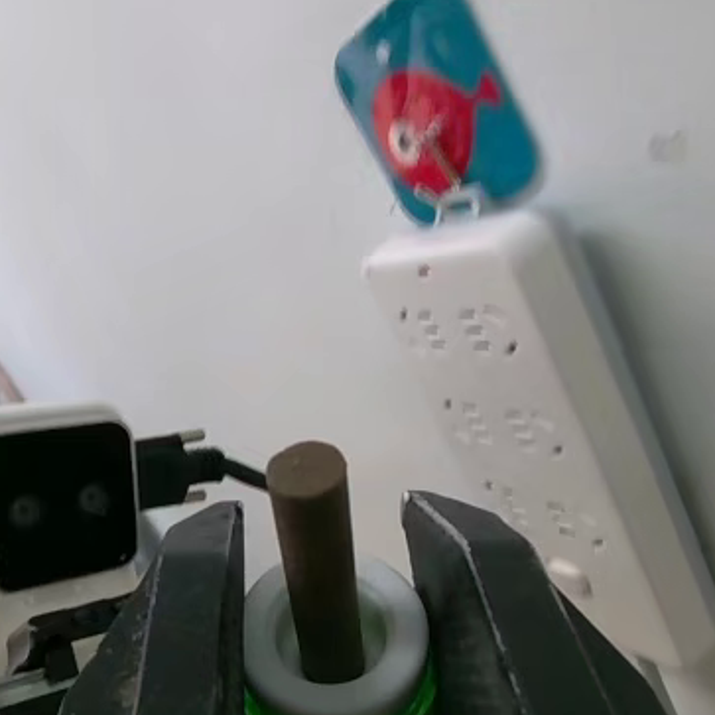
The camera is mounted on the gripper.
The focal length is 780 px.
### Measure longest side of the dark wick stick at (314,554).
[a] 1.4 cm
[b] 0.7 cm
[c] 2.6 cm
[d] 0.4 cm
[c] 2.6 cm

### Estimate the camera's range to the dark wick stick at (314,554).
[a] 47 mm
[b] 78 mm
[b] 78 mm

